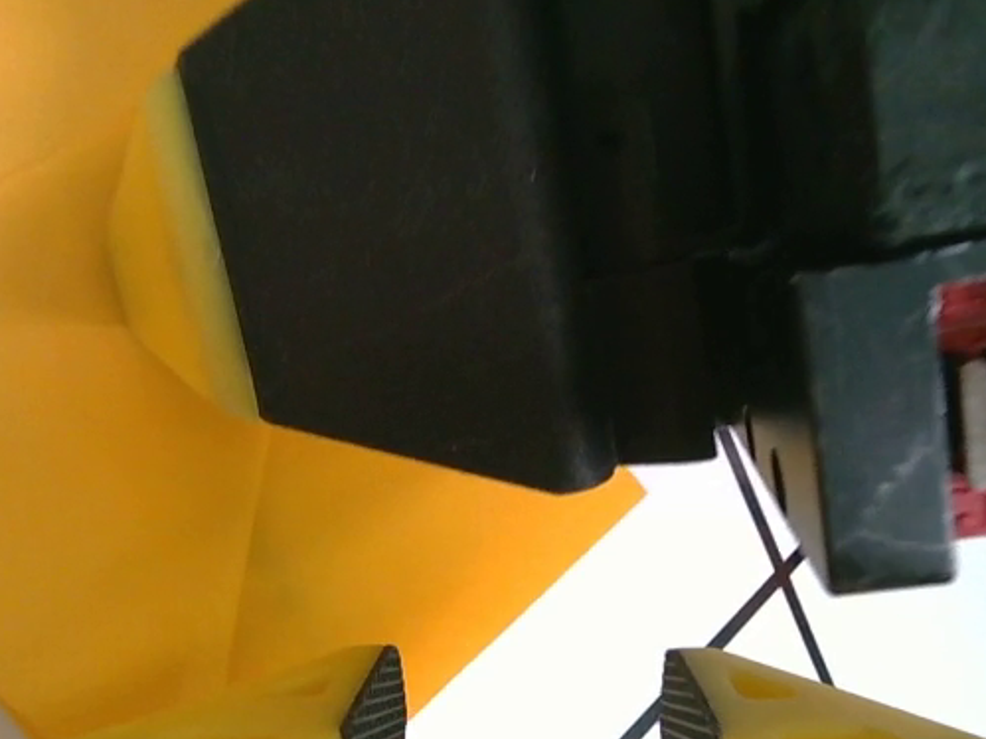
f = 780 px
jaws-to-orange-yellow sheet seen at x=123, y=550 translation: left: 2.2 inches / up: 0.3 inches / forward: 0.7 inches
